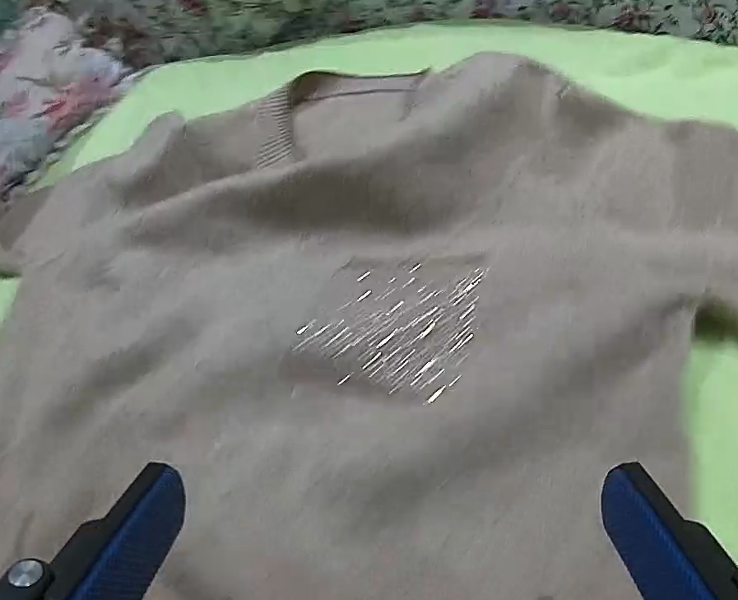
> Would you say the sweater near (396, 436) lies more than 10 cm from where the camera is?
yes
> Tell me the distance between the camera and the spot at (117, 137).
approximately 50.2 cm
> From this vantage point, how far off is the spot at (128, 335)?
approximately 29.3 cm
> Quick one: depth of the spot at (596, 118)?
approximately 28.2 cm
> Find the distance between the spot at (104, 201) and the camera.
approximately 40.5 cm
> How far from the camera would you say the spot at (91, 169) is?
approximately 48.4 cm
